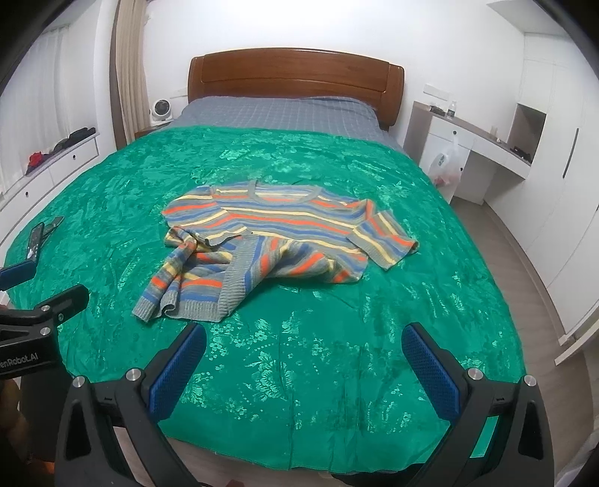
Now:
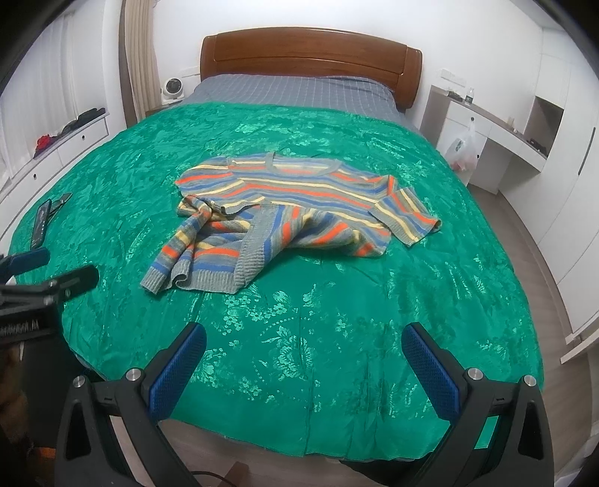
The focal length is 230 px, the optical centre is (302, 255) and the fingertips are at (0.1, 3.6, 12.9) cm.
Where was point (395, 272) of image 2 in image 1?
[371, 296]
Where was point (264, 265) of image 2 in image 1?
[245, 295]
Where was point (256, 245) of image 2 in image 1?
[238, 277]
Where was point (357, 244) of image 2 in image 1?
[333, 272]
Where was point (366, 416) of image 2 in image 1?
[346, 432]
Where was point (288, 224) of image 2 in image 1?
[266, 256]
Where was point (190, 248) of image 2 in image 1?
[177, 279]
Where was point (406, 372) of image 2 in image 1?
[382, 391]
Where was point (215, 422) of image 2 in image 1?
[206, 438]
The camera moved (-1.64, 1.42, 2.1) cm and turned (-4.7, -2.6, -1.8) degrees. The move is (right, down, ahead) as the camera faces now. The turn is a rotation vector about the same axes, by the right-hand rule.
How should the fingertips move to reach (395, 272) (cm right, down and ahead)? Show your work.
Match in image 1: (371, 296)
Lens distortion: too large to triangulate
Depth by eye ≈ 31.8 cm
Right of the camera ≈ 13.7 cm
Down from the camera ≈ 2.5 cm
From the fingertips = (right, down, depth) - fingertips = (13.7, 2.5, 31.8) - (0.1, 3.6, 12.9) = (13.6, -1.1, 18.9) cm
Between the fingers? no
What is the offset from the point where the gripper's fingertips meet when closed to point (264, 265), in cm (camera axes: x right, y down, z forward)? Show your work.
Match in image 1: (245, 295)
Lens distortion: small
With the camera's turn undone = (245, 295) rotated by (4.7, 2.6, 1.8) degrees = (256, 274)
Parallax in y = 274 - 265 = 9 px, too small to triangulate
Depth by eye ≈ 29.5 cm
Right of the camera = (x - centre x) × depth / focal length = (264 - 302) × 29.5 / 230 = -4.9 cm
Down from the camera = (y - centre y) × depth / focal length = (265 - 255) × 29.5 / 230 = 1.3 cm
From the fingertips = (right, down, depth) - fingertips = (-4.9, 1.3, 29.5) - (0.1, 3.6, 12.9) = (-5.0, -2.3, 16.6) cm
Between the fingers? no
